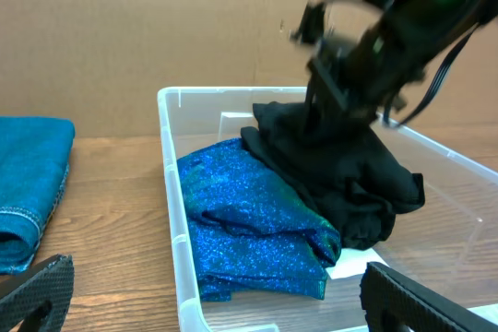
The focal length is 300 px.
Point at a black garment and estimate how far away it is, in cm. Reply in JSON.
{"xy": [340, 169], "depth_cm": 31.0}
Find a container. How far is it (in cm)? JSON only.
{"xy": [445, 248], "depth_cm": 30.9}
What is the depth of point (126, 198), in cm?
41.8
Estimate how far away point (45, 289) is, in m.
0.081
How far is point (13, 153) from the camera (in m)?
0.392
